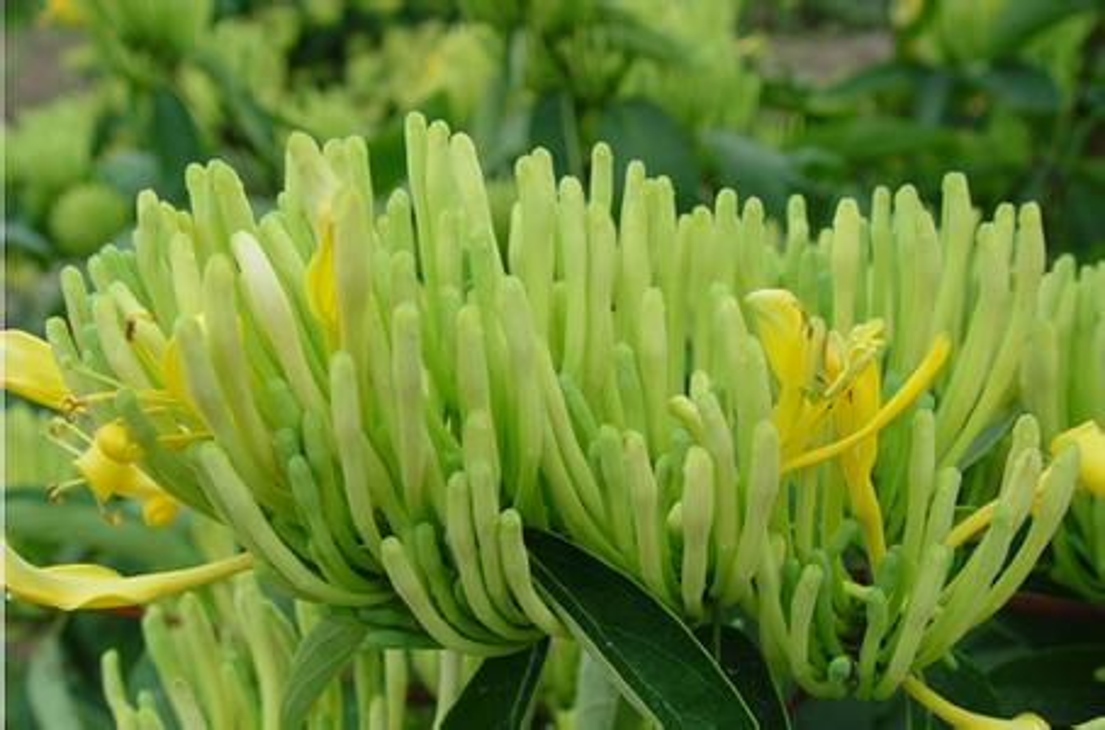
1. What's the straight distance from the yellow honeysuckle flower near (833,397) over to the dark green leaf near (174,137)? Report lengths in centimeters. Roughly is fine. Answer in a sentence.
From the yellow honeysuckle flower near (833,397) to the dark green leaf near (174,137) it is 35cm.
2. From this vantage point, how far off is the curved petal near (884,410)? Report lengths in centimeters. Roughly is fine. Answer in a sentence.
The camera sees the curved petal near (884,410) at a depth of 31cm.
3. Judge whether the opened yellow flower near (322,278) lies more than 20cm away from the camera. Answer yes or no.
yes
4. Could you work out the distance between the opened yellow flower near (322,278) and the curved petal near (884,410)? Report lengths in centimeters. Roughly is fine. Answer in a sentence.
A string stretched from the opened yellow flower near (322,278) to the curved petal near (884,410) would measure 7cm.
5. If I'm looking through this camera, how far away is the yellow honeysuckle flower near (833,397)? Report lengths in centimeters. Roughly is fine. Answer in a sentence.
Looking through the camera, the yellow honeysuckle flower near (833,397) is about 31cm away.
